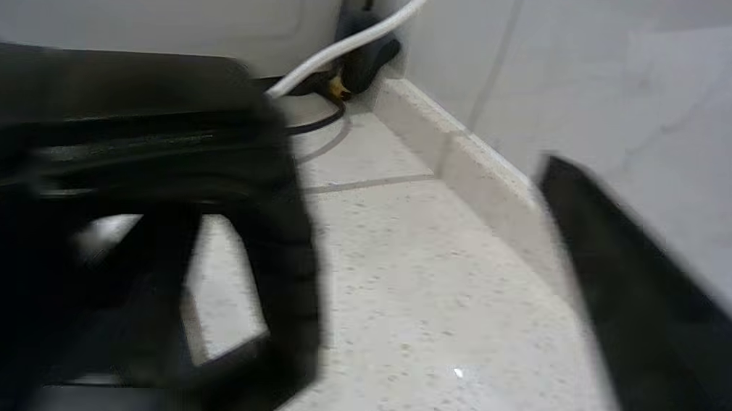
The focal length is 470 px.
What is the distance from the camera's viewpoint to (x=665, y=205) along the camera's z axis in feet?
0.864

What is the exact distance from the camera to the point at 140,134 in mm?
78

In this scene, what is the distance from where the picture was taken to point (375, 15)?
1.400 feet

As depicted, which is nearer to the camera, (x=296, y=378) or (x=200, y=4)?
(x=296, y=378)

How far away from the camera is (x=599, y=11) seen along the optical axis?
0.269 m

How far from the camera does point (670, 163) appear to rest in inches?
10.09

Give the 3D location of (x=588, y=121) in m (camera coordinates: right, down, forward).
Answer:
(0.136, -0.052, 0.292)

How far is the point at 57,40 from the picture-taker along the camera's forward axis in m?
0.318

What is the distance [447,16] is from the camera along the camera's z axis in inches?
14.61

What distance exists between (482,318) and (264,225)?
0.232m

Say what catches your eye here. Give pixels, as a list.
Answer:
- white cable (377, 27)

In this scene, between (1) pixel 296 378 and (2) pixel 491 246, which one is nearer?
(1) pixel 296 378

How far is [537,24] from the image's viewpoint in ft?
1.003

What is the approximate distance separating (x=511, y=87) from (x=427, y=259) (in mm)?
136

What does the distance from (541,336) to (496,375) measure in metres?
0.045

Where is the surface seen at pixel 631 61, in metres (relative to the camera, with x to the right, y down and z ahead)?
(0.147, -0.080, 0.261)

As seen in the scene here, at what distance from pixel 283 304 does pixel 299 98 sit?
1.219ft

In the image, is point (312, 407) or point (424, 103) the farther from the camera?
point (424, 103)
